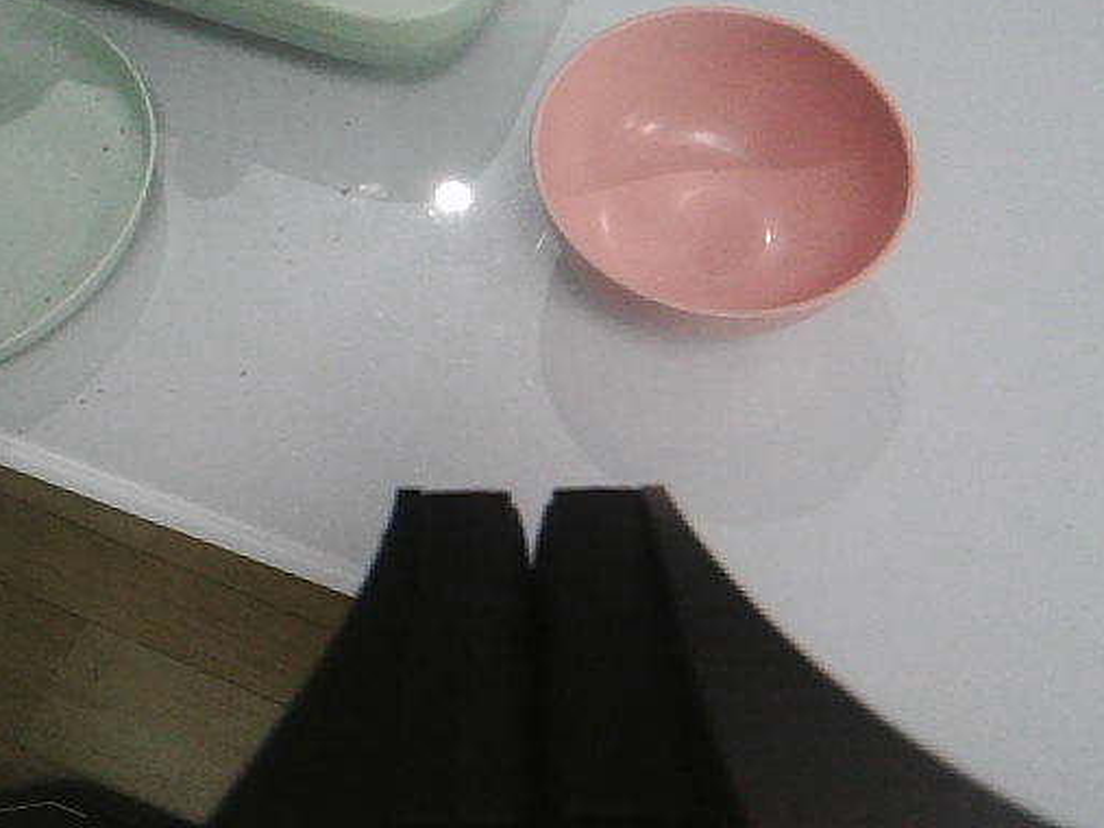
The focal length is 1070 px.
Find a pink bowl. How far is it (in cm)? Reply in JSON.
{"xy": [724, 164], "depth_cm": 42.1}
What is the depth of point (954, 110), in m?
0.467
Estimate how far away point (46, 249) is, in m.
0.416
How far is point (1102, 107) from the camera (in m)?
0.470
